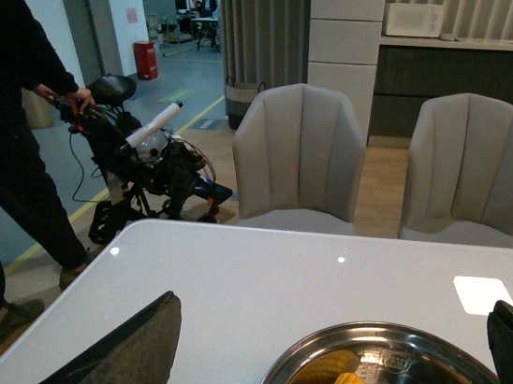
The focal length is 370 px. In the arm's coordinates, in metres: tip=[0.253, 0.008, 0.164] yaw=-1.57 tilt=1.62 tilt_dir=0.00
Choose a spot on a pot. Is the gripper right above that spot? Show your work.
Pot: pixel (282, 375)
Where the gripper would land: below the image
Error right in the image ≈ -0.016 m
Error up in the image ≈ 0.162 m
Image right, in the arm's axes = (cos(yaw), sin(yaw)) = (cos(-1.57), sin(-1.57)) = (0.001, -1.000)
Image up, in the arm's axes = (-sin(yaw), cos(yaw)) = (1.000, 0.001)
Move = error right * image right + error up * image up = -0.016 * (0.001, -1.000) + 0.162 * (1.000, 0.001) = (0.162, 0.016) m
Target = tip + move = (0.253, 0.008) + (0.162, 0.016) = (0.415, 0.024) m
Length of the move = sqrt(0.162^2 + 0.016^2) = 0.163 m
Lined up (within 0.02 m)? 0.163 >= 0.02, so no
